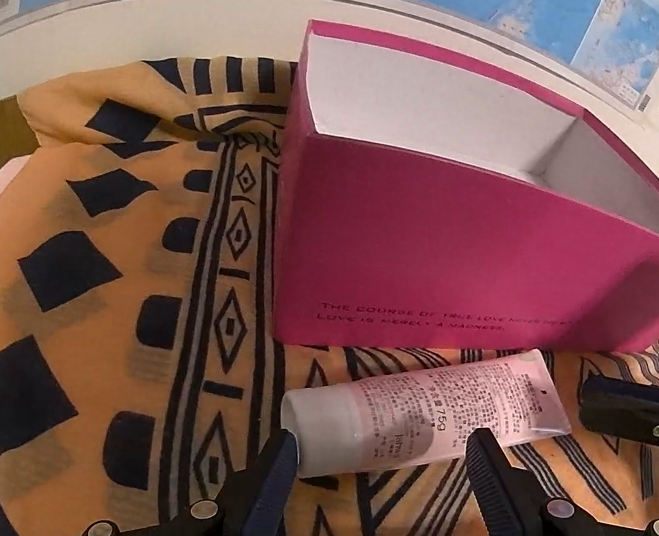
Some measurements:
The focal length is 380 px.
nearest to cam (the spot at (324, 397)|the orange cloth @ (74, 337)): The spot at (324, 397).
d(the orange cloth @ (74, 337), the magenta box @ (441, 251)): 0.17 metres.
range to the spot at (626, 74): 0.32 metres.
the pink tube @ (423, 417) depth (from camera): 0.13 metres.
additional distance the spot at (576, 350) beyond the spot at (249, 434): 0.06 metres.
camera range to the magenta box @ (441, 251): 0.13 metres.
